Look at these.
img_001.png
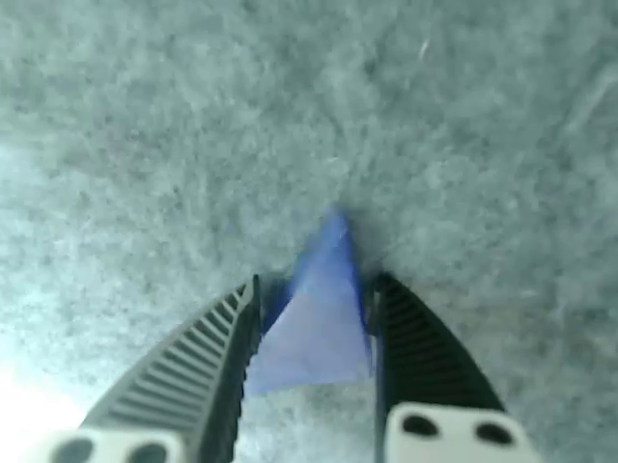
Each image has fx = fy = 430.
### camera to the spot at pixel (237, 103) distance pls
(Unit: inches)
4.1

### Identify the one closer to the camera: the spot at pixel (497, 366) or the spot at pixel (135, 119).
spot at pixel (135, 119)

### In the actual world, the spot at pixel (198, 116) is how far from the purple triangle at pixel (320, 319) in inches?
2.4

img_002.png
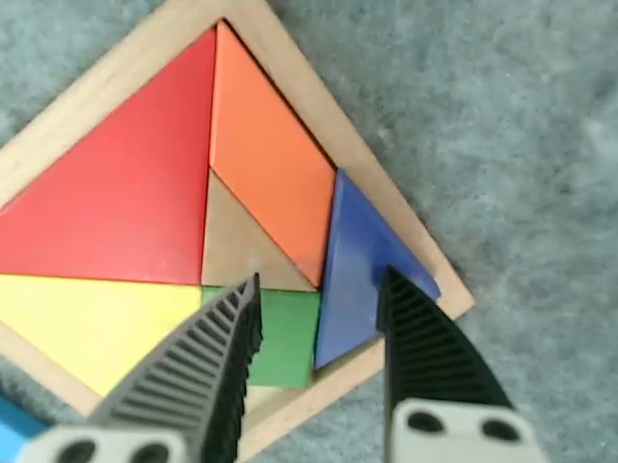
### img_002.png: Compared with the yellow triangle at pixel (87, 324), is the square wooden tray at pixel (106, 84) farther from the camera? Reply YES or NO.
NO.

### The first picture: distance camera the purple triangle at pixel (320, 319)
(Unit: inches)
4.7

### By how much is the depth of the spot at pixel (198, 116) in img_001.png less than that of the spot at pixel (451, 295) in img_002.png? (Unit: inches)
1.1

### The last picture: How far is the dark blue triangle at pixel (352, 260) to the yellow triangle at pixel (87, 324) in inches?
3.2

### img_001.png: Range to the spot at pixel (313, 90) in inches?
4.0

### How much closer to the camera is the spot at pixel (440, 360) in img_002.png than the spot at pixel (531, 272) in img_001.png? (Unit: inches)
1.1

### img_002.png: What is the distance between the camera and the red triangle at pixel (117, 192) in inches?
4.5

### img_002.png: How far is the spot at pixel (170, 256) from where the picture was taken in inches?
4.8

